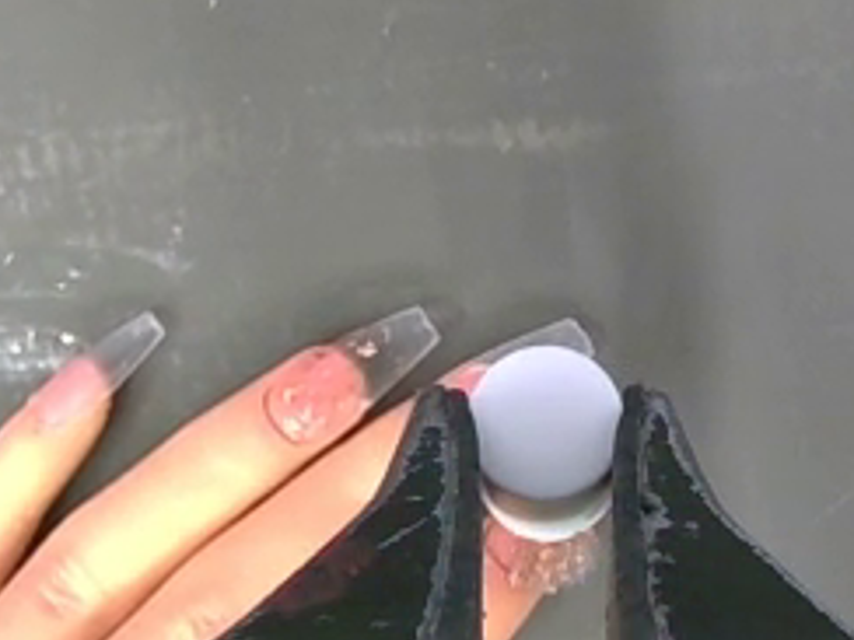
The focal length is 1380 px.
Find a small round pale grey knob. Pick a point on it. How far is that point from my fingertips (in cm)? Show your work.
Where the fingertips would meet: pixel (564, 418), depth ≈ 14.9 cm
Small round pale grey knob: pixel (547, 403), depth ≈ 13.0 cm
Forward = object depth − fingertip depth = 13.0 − 14.9 = -1.9 cm
Right of the fingertips ≈ -0.1 cm
Down from the fingertips ≈ -0.4 cm
Total distance = √(forward² + right² + down²) = √((-1.9)² + (-0.1)² + (-0.4)²) = 1.9 cm
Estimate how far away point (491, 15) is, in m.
0.171
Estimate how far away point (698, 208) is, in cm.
17.2
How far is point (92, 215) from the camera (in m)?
0.182
